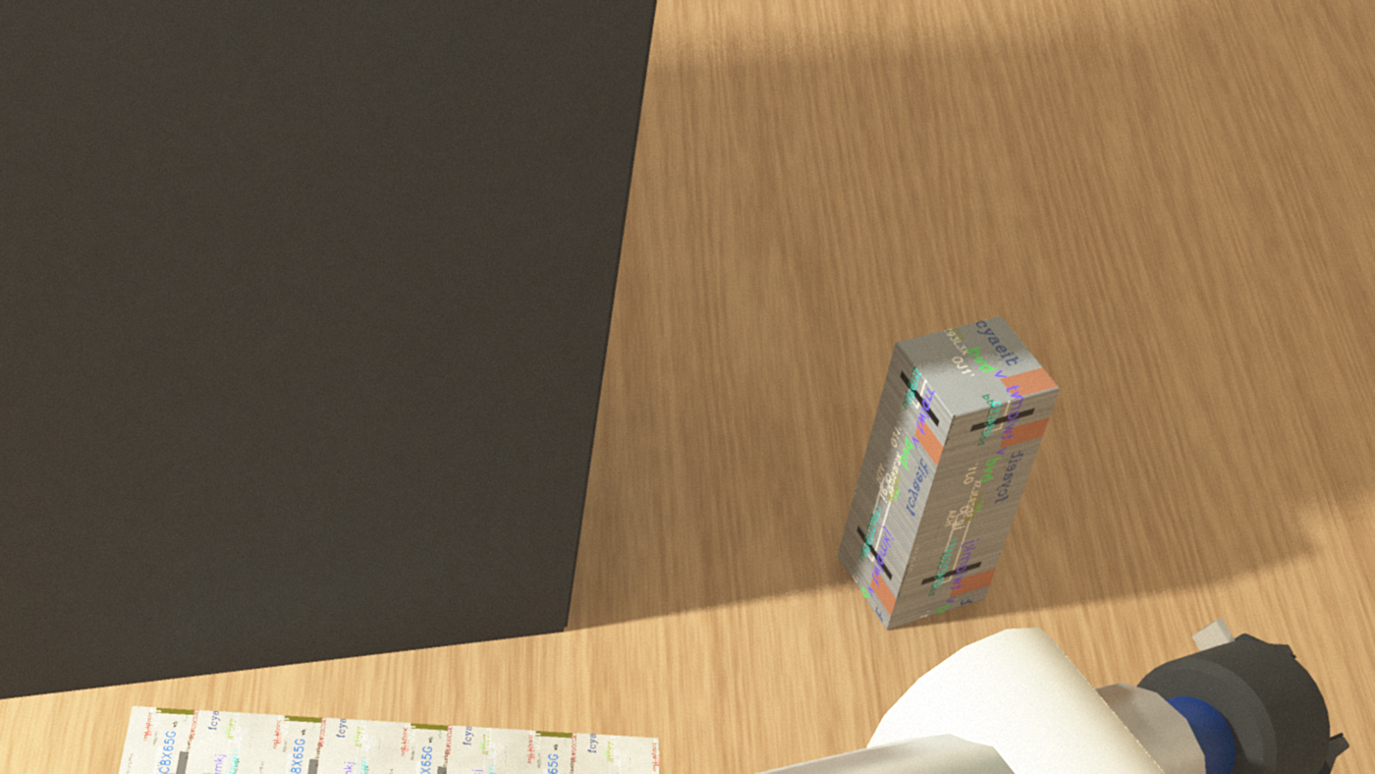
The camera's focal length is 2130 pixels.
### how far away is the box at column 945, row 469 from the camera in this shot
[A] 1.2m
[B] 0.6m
A

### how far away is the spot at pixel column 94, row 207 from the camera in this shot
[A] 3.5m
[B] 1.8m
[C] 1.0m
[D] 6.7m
C

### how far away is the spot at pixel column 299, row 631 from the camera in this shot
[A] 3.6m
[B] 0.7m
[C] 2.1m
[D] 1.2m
D

